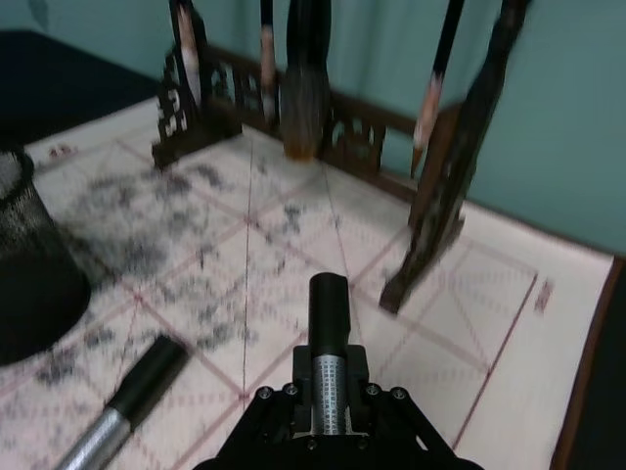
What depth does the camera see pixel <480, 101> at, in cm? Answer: Roughly 19.4 cm.
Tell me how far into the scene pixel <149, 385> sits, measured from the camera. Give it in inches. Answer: 7.6 in from the camera.
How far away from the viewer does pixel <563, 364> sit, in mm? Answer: It's roughly 215 mm from the lens.
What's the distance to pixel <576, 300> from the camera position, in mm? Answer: Approximately 247 mm.
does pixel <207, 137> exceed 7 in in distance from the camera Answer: yep
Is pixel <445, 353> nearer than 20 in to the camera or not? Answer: yep
